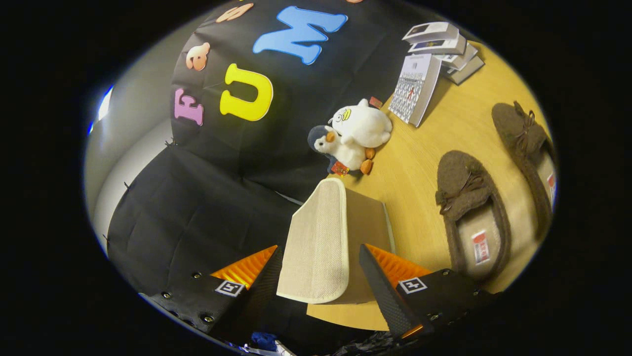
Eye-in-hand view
(1) From the camera's point of view, is the brown underside @ [368, 222] more than 200 millimetres away? Yes or no?
Solution: Yes
(2) distance camera the black cloth wall @ [197, 207]
Solution: 734 millimetres
(3) depth of the point at [237, 103]
Solution: 626 millimetres
(4) How far into the scene is the booklet @ [414, 89], counting from the camera?
Solution: 289 millimetres
(5) Report the depth value at the point at [301, 63].
Solution: 453 millimetres
(6) Between the point at [405, 200] and the point at [421, 201], which is further from where the shot was taken?
Solution: The point at [405, 200]
